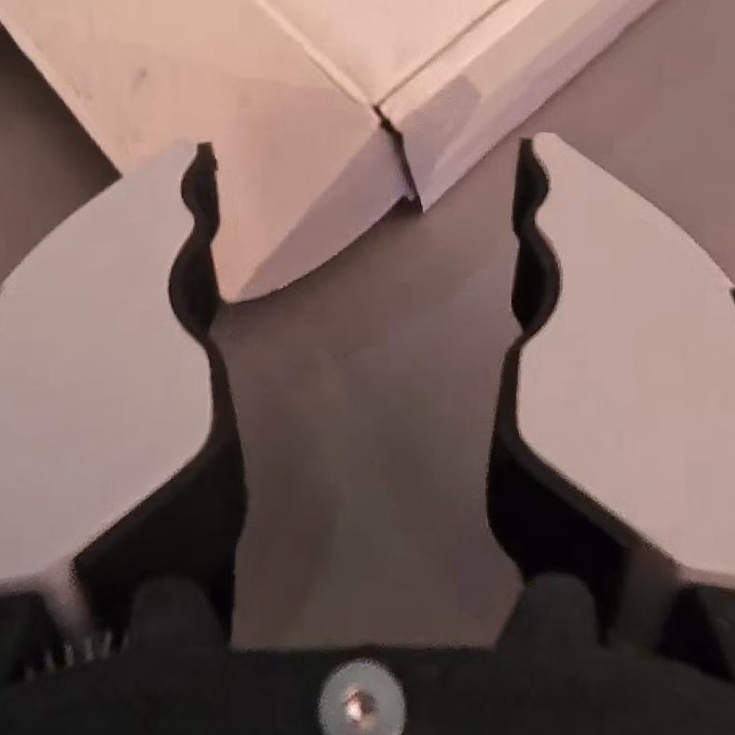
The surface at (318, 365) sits 19.0 cm from the camera.
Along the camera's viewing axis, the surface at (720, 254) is 17.5 cm out.
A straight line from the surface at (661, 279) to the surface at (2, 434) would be 7.6 cm long.
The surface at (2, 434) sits 7.8 cm from the camera.
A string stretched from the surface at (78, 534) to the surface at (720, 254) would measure 15.6 cm.
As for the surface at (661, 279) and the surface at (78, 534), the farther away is the surface at (661, 279).
